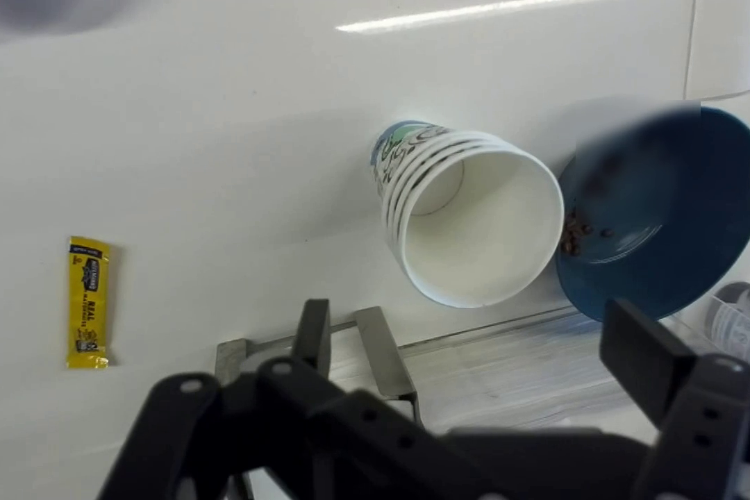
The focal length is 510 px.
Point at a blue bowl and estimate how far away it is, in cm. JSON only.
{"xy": [707, 237], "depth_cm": 42.4}
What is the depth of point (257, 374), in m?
0.114
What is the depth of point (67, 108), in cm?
32.0
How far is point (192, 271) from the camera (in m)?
0.383
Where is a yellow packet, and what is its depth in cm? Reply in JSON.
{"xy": [89, 303], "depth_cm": 37.0}
